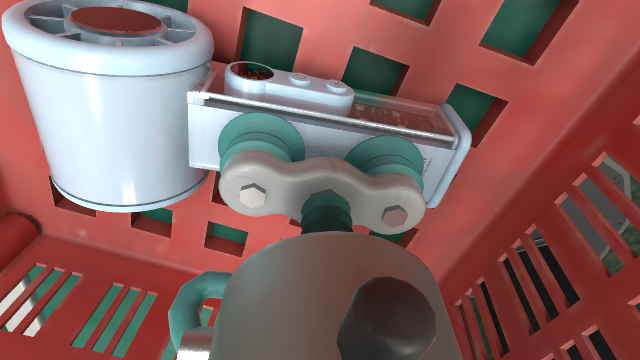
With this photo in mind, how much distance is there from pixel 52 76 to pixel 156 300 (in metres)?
0.17

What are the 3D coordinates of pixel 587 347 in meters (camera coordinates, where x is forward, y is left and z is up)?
(0.121, -0.095, -0.059)

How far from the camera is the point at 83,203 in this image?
126 mm

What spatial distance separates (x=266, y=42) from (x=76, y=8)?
7.2 centimetres

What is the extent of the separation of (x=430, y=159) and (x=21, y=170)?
9.06 inches

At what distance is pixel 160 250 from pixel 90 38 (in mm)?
163

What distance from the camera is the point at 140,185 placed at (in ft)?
0.41

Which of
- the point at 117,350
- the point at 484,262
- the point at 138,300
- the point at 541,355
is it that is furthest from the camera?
the point at 117,350

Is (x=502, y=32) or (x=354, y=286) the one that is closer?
(x=354, y=286)

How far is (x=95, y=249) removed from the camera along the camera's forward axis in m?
0.23

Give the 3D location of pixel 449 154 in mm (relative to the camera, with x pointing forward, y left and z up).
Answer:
(134, -51, 10)

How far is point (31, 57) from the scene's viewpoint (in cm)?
9.5

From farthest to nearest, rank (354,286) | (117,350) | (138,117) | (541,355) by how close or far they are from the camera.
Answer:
(117,350), (541,355), (138,117), (354,286)

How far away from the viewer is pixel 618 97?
13.9 centimetres

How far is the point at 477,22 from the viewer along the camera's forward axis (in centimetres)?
13.5

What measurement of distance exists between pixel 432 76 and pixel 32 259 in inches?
10.19

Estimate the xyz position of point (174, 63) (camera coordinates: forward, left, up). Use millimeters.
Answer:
(106, 45, 36)

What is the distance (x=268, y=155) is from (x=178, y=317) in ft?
0.18

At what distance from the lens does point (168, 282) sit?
232 millimetres

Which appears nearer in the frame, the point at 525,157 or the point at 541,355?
the point at 541,355

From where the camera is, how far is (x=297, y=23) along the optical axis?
0.14 m

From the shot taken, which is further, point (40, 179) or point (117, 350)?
point (117, 350)

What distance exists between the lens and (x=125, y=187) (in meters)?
0.12
